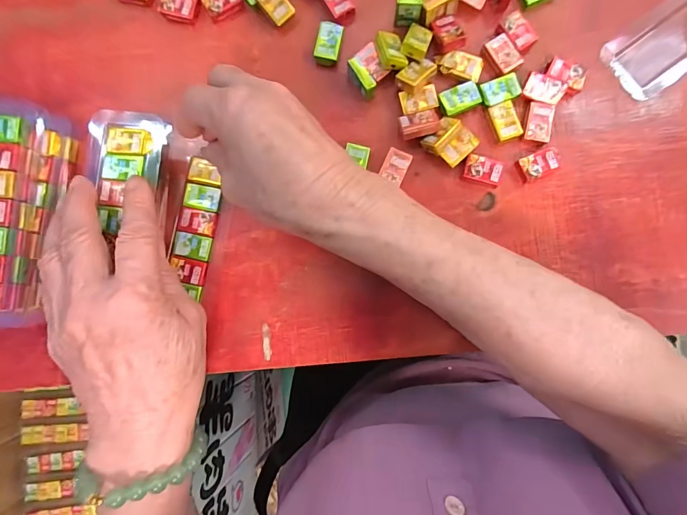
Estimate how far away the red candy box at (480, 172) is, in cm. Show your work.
Edge pixels: (464, 165), (501, 174)
Actual span ≈ 2.6 cm
Apparent span = √((501 − 464)² + (174 − 165)²) = 38 px
Focal length ≈ 380 px
Depth = focal length × actual span / apparent span = 380 × 2.6 / 38 = 26.0 cm
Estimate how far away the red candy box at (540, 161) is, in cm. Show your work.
Edge pixels: (520, 171), (558, 155)
Actual span ≈ 2.8 cm
Apparent span = √((558 − 520)² + (171 − 155)²) = 41 px
Depth = focal length × actual span / apparent span = 380 × 2.8 / 41 = 26.0 cm
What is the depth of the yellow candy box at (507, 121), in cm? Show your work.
Edge pixels: (498, 103), (512, 139)
Actual span ≈ 2.6 cm
Apparent span = √((512 − 498)² + (139 − 103)²) = 39 px
Depth = focal length × actual span / apparent span = 380 × 2.6 / 39 = 25.3 cm
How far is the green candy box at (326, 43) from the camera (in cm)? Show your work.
Edge pixels: (332, 22), (323, 66)
Actual span ≈ 3.2 cm
Apparent span = √((332 − 323)² + (66 − 22)²) = 45 px
Depth = focal length × actual span / apparent span = 380 × 3.2 / 45 = 27.0 cm
